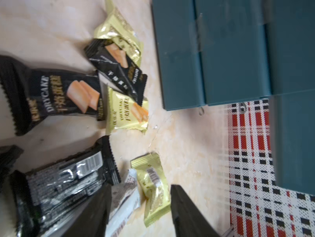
- Specify the displacement of the fingertips to the white packet @ <123, 203>, resolved along the gripper's left-right, up-down and forward-back axes. Give it in centimeters.
- 1.8 cm to the left, 5.1 cm down, 2.5 cm forward
